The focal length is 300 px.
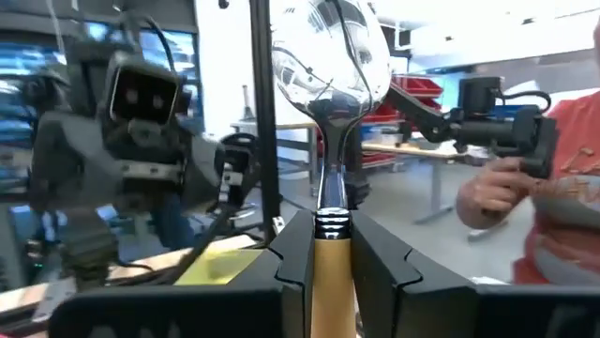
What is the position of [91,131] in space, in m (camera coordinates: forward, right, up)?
(0.187, -0.131, 0.025)

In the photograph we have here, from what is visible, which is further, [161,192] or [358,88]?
[161,192]

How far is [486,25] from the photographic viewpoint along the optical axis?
4.650 meters

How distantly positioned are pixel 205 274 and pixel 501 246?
2.822m

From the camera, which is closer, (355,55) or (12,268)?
(355,55)

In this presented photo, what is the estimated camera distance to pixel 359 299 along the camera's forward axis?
8.8cm

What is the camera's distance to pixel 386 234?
0.084 metres

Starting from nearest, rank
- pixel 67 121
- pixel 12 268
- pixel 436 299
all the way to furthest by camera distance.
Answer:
1. pixel 436 299
2. pixel 67 121
3. pixel 12 268

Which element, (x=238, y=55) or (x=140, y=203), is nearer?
(x=140, y=203)

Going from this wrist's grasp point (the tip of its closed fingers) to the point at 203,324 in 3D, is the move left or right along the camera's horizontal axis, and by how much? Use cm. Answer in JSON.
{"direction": "left", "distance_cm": 2.2}

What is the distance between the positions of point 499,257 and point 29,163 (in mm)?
2931

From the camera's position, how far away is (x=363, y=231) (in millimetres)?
87

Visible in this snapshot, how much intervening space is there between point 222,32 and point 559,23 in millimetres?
4655

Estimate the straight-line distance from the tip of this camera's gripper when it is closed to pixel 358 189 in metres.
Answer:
0.699

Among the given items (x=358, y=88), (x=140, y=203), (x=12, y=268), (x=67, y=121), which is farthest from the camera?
(x=12, y=268)

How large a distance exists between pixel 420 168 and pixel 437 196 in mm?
1769

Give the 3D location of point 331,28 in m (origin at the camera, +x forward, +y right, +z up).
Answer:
(0.106, 0.010, 0.050)

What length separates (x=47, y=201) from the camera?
18.1cm

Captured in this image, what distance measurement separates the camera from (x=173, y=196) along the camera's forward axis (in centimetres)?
23.9

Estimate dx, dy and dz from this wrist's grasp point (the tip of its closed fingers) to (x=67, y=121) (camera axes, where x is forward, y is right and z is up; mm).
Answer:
(70, -151, 49)

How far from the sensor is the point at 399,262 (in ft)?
0.222

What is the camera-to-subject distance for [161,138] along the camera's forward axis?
0.230 m

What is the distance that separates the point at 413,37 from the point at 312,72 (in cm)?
603.2

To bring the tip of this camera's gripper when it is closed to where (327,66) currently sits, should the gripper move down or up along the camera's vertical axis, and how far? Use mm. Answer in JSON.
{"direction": "up", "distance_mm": 55}

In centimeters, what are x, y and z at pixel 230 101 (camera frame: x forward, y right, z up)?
(453.1, -108.9, 104.5)

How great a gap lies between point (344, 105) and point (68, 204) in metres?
0.183

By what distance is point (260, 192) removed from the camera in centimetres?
69.0
